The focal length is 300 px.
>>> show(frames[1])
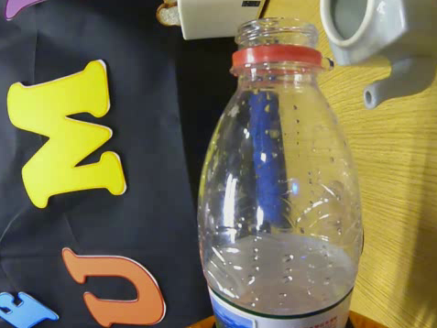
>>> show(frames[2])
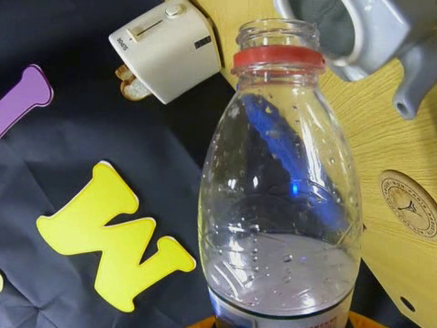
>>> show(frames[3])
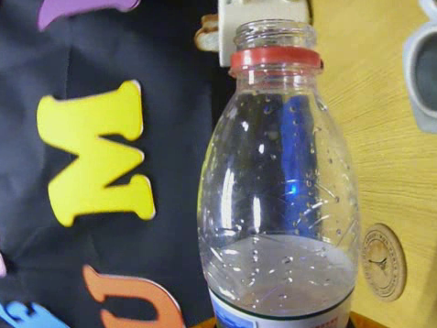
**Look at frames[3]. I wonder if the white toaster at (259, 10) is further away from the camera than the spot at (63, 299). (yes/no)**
No

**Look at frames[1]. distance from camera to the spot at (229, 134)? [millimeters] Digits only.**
93

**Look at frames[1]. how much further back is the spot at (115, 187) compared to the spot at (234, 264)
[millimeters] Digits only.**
512

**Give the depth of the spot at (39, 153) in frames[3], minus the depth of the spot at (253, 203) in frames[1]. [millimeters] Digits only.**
534

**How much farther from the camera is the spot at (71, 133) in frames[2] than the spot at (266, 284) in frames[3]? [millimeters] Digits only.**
526

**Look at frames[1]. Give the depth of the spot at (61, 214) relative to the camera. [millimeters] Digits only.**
628

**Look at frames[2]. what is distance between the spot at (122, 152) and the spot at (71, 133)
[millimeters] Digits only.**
145

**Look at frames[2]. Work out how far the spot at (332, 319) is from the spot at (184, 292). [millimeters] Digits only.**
614

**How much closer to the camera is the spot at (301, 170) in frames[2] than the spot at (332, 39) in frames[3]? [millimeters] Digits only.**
251

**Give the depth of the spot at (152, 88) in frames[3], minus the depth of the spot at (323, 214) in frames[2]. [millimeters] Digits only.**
507

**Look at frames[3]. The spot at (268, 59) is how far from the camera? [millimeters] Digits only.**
91

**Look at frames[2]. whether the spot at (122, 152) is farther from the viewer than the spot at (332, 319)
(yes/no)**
Yes

